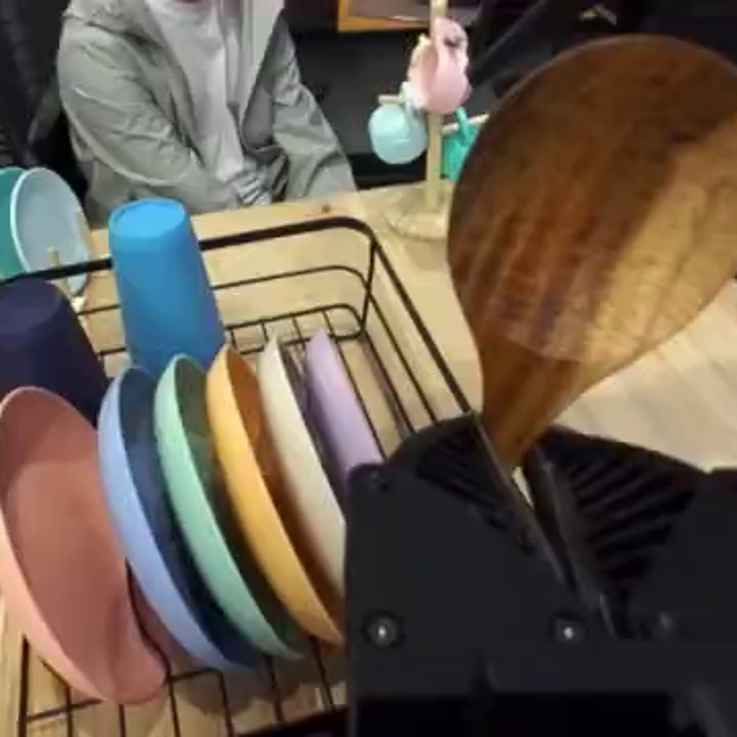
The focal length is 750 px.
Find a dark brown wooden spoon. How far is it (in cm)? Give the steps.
Location: (604, 205)
Endpoints: (493, 115), (674, 330)
Size in the image = sqrt((674 - 493)**2 + (330 - 115)**2) = 281 px
Actual size ~ 6.4 cm
Depth = focal length * actual size / size in the image = 750 * 6.4 / 281 = 17.1 cm
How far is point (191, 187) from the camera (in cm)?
121.1
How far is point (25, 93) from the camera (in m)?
1.433
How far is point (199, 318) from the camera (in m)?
0.534
